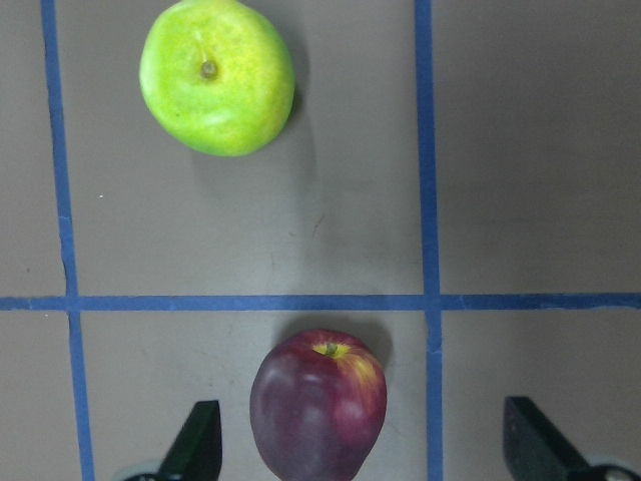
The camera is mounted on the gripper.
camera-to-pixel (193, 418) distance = 0.13 m
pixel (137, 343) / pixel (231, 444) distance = 0.09 m
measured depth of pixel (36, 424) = 0.33 m
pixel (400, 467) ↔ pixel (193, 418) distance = 0.22 m
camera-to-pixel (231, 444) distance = 0.32 m
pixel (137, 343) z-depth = 0.32 m
